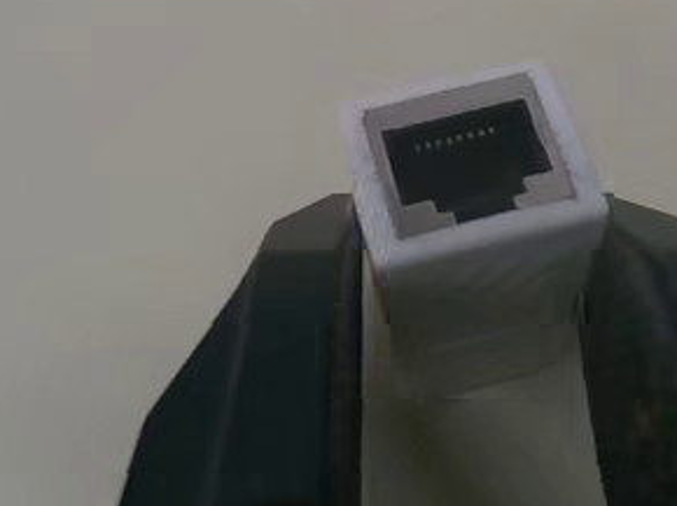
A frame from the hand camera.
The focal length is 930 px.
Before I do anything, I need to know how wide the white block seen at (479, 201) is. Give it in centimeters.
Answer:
2.1 cm
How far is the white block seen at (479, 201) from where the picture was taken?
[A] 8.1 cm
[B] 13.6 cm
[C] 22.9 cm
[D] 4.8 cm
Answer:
[A] 8.1 cm
